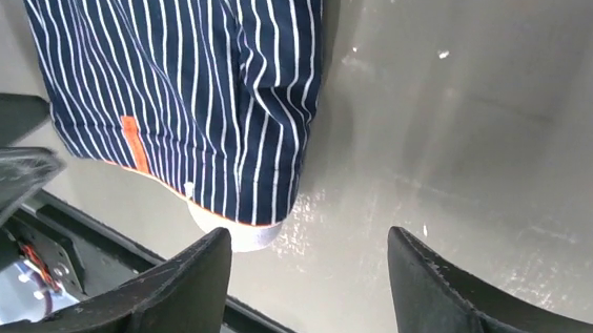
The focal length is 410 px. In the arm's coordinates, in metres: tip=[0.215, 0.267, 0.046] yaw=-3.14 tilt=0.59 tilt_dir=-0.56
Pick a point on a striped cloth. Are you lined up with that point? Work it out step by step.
Striped cloth: at (178, 30)
Going straight down, the gripper lands at: (351, 187)
Offset right in the picture: about -0.065 m
Offset up in the picture: about 0.060 m
Picture right, in the arm's axes = (cos(yaw), sin(yaw)) = (cos(-3.14), sin(-3.14)) = (-1.000, -0.002)
Picture up, in the arm's axes = (-sin(yaw), cos(yaw)) = (0.002, -1.000)
Move = offset right * picture right + offset up * picture up = -0.065 * (-1.000, -0.002) + 0.060 * (0.002, -1.000) = (0.065, -0.060) m
Goal = tip + move = (0.215, 0.267) + (0.065, -0.060) = (0.280, 0.207) m
Distance to move = sqrt(0.065^2 + (-0.060)^2) = 0.088 m
Lined up (within 0.02 m)? 0.088 >= 0.02, so no
